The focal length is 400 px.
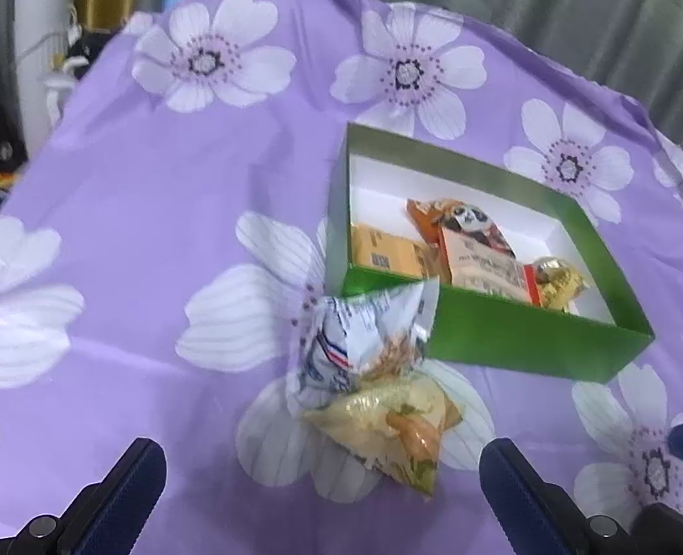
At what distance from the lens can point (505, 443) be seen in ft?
0.316

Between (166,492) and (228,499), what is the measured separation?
0.031m

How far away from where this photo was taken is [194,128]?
15.65 inches

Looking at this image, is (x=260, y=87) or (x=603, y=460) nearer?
(x=603, y=460)

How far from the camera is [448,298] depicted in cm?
22.4

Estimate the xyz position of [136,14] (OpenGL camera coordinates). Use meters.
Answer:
(-0.307, 0.424, -0.471)

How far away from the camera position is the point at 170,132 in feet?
1.253

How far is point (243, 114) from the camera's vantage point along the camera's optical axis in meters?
0.449

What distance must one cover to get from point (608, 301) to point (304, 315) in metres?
0.281

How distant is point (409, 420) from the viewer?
18.6 centimetres

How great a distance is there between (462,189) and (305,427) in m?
0.290

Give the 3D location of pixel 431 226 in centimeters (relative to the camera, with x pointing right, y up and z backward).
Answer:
(8.1, 4.6, -35.3)

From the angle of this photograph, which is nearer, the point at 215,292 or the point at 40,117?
the point at 215,292

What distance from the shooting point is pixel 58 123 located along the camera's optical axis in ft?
1.207

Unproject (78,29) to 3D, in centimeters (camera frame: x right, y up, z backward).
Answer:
(-61.3, 62.7, -67.8)

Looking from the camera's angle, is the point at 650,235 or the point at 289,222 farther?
the point at 650,235

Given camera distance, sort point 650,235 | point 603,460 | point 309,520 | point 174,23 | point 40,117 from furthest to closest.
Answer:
point 40,117
point 650,235
point 174,23
point 603,460
point 309,520

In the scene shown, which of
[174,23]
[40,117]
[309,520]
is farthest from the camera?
[40,117]

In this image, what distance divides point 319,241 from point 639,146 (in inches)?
24.01

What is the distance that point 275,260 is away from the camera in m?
0.293

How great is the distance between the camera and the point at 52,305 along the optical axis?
20.6cm

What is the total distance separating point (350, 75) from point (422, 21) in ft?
0.456

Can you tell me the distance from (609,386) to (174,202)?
16.15 inches
